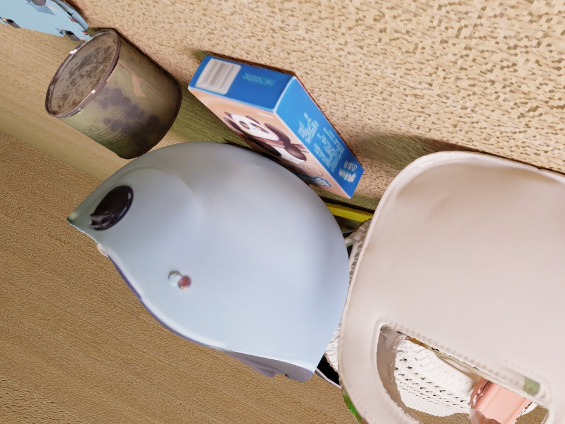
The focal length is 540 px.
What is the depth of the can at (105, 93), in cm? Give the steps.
Edge pixels: (63, 60), (168, 130)
Actual size ≈ 11.3 cm
Apparent size = √((168 - 63)² + (130 - 60)²) = 126 px
Depth = focal length · actual size / apparent size = 540 · 11.3 / 126 = 48.4 cm
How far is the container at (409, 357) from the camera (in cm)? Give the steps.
Edge pixels: (343, 234), (514, 423)
Actual size ≈ 26.7 cm
Apparent size = √((514 - 343)² + (423 - 234)²) = 255 px
Depth = focal length · actual size / apparent size = 540 · 26.7 / 255 = 56.5 cm
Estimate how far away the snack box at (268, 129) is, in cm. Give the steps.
Edge pixels: (197, 68), (362, 174)
Actual size ≈ 16.3 cm
Apparent size = √((362 - 197)² + (174 - 68)²) = 196 px
Depth = focal length · actual size / apparent size = 540 · 16.3 / 196 = 44.9 cm
